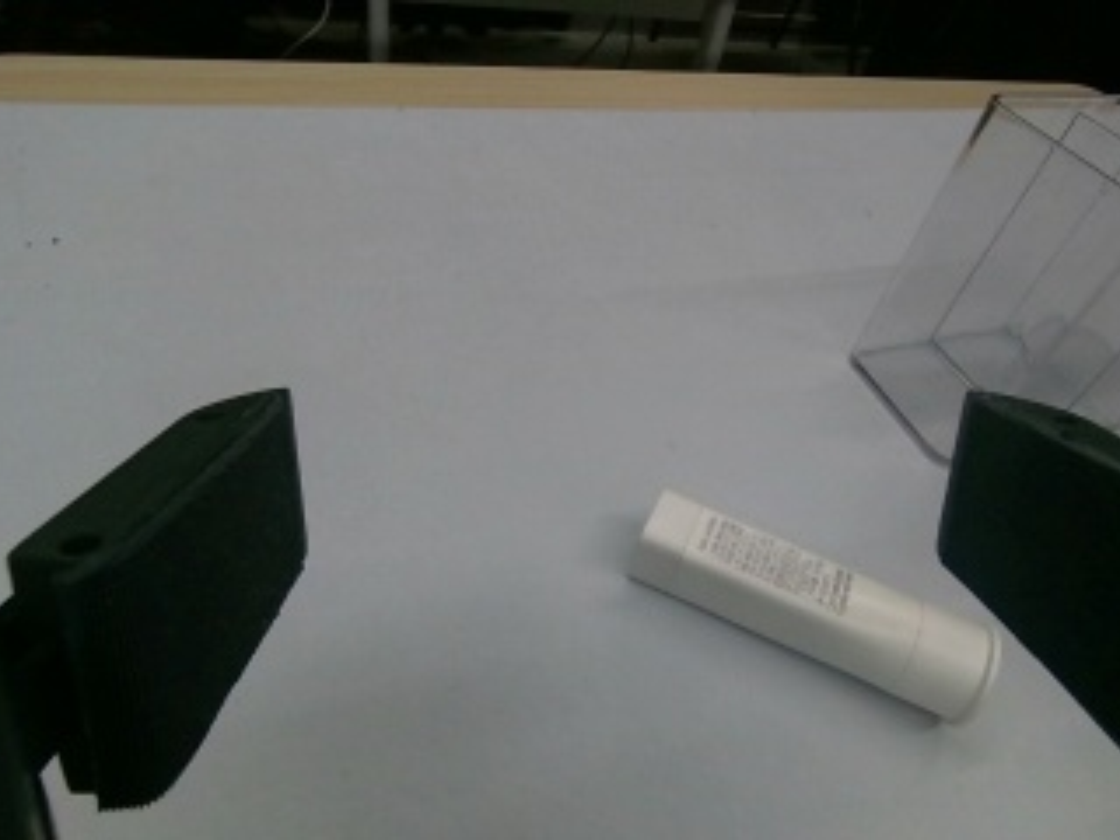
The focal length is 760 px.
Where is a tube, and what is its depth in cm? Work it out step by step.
Position in the image: (810, 600)
Endpoints: (646, 529), (986, 684)
Size in pixels = sqrt((986 - 646)^2 + (684 - 529)^2) = 374 px
Real size: about 9.0 cm
Depth = focal length * real size / size in pixels = 760 * 9.0 / 374 = 18.3 cm
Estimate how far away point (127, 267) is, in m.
0.267
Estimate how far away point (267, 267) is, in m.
0.279
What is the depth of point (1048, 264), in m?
0.219
